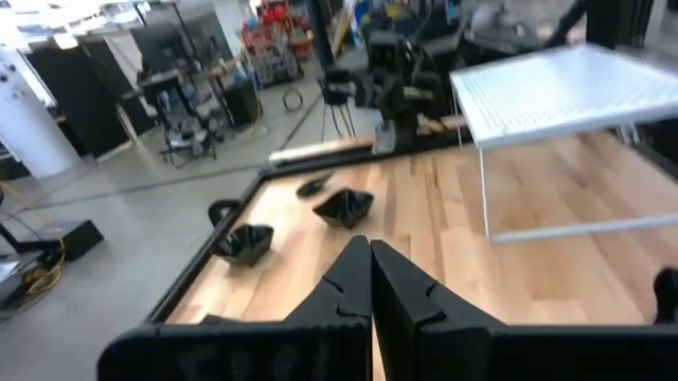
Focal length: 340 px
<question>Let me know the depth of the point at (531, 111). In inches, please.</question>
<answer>About 15.0 in from the camera.</answer>
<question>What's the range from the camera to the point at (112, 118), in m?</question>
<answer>The camera is 4.807 m from the point at (112, 118).</answer>
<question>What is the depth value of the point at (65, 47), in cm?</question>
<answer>Roughly 434.4 cm.</answer>
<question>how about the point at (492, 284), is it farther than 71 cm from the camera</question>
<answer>No.</answer>
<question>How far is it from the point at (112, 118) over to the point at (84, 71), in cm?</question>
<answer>They're about 65.7 cm apart.</answer>
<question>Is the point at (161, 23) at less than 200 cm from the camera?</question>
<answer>No.</answer>
